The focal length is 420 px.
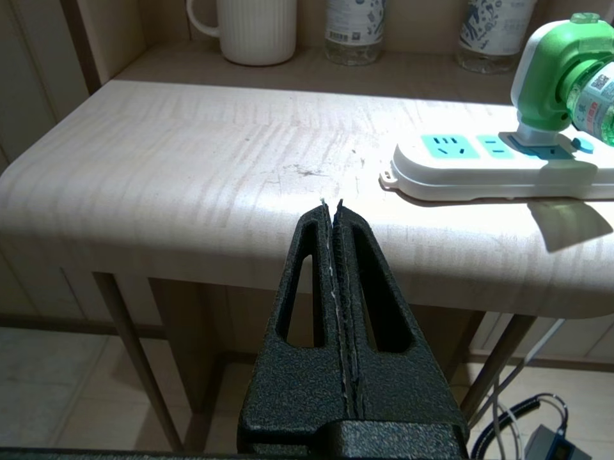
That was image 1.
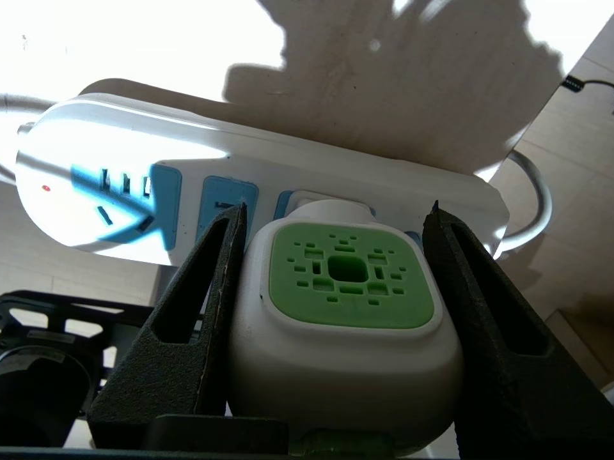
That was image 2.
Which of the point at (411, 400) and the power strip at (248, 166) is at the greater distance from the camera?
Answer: The power strip at (248, 166).
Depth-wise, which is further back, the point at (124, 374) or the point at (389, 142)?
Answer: The point at (389, 142).
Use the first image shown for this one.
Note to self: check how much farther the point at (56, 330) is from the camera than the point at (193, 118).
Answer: 721 mm.
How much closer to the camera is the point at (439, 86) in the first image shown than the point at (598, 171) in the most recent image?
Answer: 562 mm.
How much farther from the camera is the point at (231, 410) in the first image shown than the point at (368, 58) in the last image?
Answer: 824 mm.
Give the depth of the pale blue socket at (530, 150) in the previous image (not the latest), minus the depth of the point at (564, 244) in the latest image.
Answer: -838 mm.
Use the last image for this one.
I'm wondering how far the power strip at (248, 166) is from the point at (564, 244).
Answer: 1213 mm.
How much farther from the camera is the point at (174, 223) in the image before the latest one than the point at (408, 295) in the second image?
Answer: 208 mm.
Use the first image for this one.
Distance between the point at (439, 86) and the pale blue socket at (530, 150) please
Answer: 192 mm.
